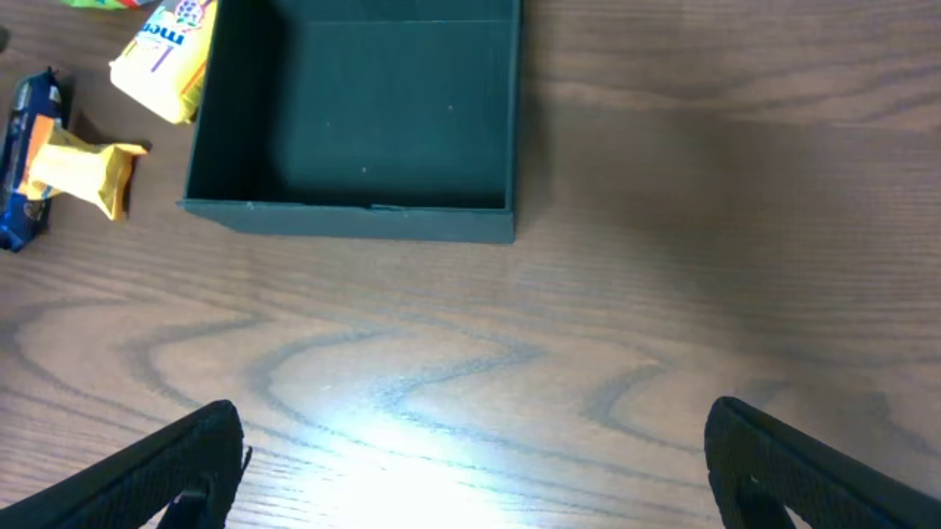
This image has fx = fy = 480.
<question>If this photo were cropped to just its right half, would most of the yellow packet at column 86, row 169 survive the crop?</question>
<answer>no</answer>
<question>Which side edge, right or left, would the yellow packet at column 86, row 169 leave the frame through if it took the longest horizontal path out?</question>
<answer>right</answer>
